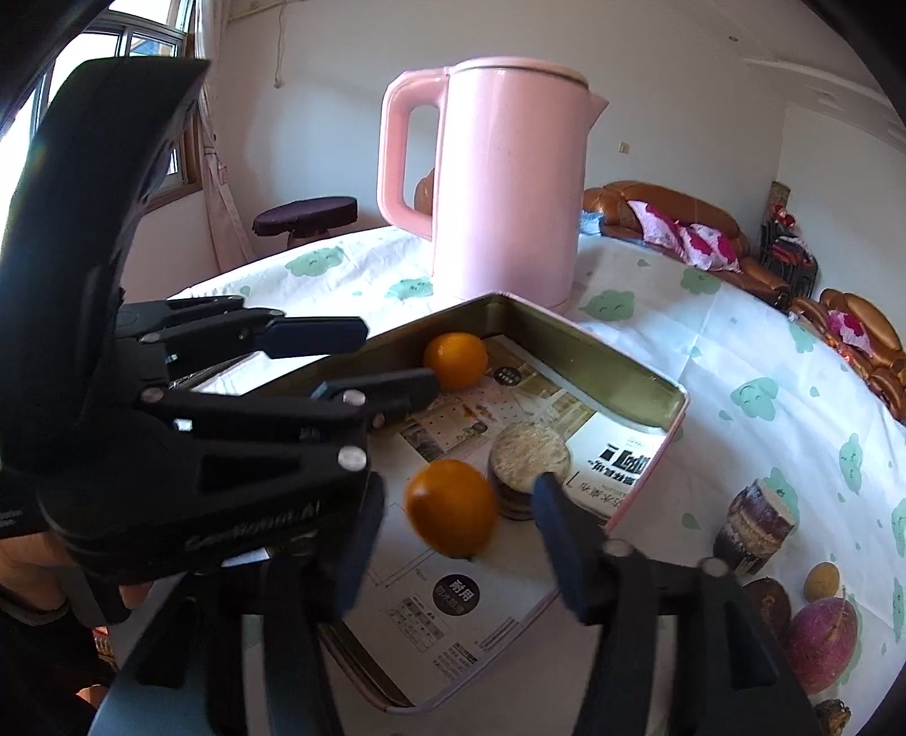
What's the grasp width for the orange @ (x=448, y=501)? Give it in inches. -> Looks like 1.3 in.
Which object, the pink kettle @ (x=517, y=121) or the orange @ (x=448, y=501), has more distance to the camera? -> My answer is the pink kettle.
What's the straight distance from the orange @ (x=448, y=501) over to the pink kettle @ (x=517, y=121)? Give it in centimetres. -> My estimate is 24.9 cm.
